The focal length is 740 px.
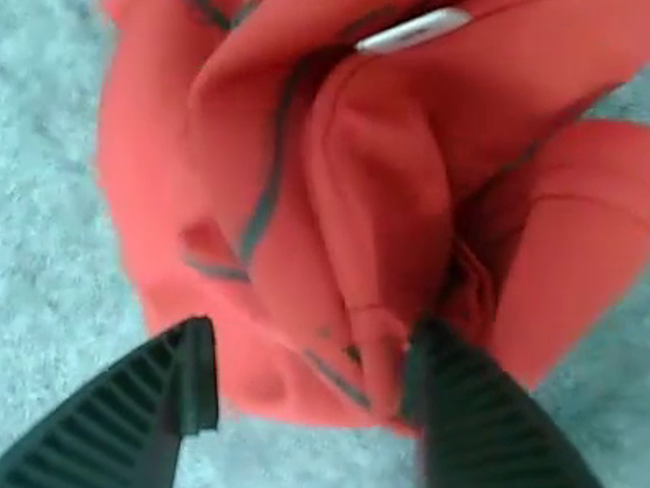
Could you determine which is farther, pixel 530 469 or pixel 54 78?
pixel 54 78

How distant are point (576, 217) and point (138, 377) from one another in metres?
0.09

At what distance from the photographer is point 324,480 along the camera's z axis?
0.763 ft

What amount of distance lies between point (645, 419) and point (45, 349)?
0.17m

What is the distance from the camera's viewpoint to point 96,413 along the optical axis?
0.10 m

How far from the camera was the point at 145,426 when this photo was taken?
103 millimetres

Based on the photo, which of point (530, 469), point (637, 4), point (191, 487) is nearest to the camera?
point (530, 469)

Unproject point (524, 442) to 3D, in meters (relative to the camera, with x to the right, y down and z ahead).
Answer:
(0.025, 0.025, 0.099)

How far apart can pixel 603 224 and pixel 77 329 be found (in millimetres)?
141

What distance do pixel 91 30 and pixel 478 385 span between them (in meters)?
0.12

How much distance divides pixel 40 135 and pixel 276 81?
0.07 meters

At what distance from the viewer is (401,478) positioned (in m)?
0.23

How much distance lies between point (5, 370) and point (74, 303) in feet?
0.10

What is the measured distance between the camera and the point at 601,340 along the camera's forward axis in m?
0.21

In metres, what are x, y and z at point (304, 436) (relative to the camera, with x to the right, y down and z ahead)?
(-0.006, 0.057, 0.225)

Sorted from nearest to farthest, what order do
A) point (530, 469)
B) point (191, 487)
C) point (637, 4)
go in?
1. point (530, 469)
2. point (637, 4)
3. point (191, 487)

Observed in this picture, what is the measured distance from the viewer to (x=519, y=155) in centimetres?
15.7

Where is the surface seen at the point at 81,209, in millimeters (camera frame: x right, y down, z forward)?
(-65, -9, 196)

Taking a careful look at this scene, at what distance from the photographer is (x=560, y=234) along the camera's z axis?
0.15 metres

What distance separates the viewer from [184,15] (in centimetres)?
15.7

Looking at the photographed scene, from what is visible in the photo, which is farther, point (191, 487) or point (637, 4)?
point (191, 487)

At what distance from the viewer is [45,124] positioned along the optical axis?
18.6 centimetres
